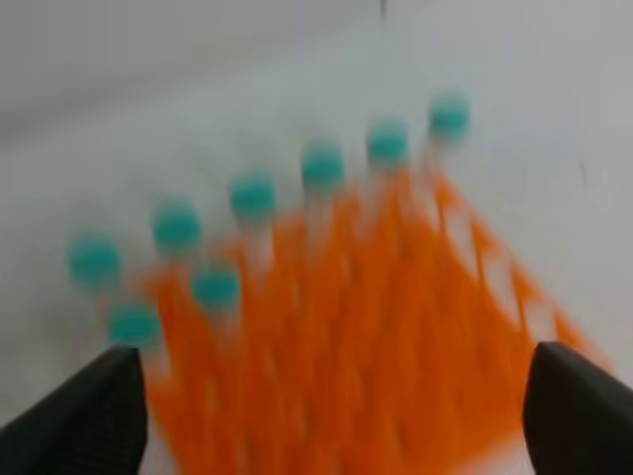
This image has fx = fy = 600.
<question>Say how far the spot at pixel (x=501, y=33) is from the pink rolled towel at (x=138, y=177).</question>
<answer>not in frame</answer>
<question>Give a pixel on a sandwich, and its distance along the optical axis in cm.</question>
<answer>not in the image</answer>
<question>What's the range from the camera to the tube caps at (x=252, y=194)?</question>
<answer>approximately 43.6 cm</answer>
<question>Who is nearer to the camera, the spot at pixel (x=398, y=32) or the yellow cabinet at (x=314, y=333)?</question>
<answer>can't see any yellow cabinet</answer>
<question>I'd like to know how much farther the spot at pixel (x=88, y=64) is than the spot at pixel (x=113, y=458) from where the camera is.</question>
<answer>approximately 32.3 cm</answer>
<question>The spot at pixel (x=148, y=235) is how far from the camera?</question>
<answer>approximately 41.3 cm</answer>
